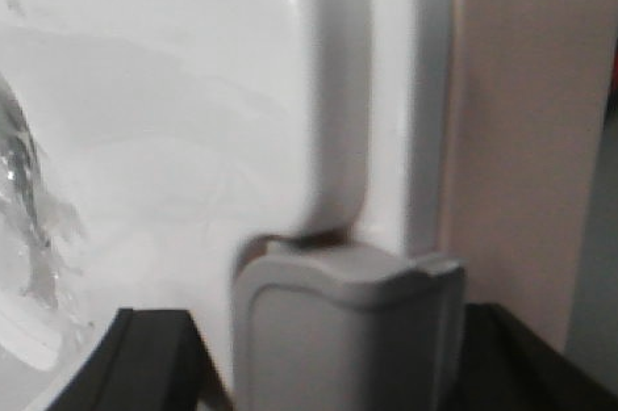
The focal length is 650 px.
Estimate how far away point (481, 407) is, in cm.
8.0
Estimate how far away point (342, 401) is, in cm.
8.6
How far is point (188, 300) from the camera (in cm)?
11.4
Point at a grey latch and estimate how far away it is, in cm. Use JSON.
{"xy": [349, 328], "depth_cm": 8.1}
